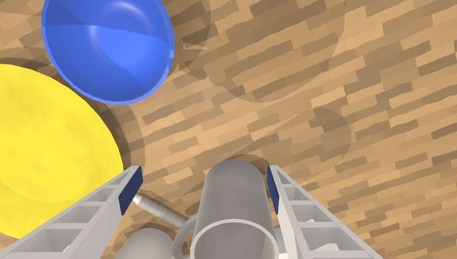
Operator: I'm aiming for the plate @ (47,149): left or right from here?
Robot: Hmm, left.
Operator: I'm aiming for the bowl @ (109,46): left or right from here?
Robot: Hmm, left.
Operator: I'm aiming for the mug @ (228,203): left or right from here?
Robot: Hmm, right.
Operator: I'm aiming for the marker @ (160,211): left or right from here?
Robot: Hmm, left.
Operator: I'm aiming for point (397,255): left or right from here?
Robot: Hmm, right.
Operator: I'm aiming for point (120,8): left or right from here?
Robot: Hmm, left.
